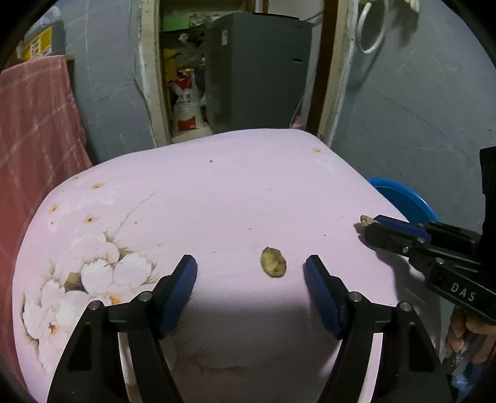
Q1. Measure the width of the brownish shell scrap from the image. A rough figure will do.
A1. 18mm

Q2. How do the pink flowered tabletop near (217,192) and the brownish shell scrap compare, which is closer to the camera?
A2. the brownish shell scrap

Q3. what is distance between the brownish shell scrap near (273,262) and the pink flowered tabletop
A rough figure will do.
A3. 84mm

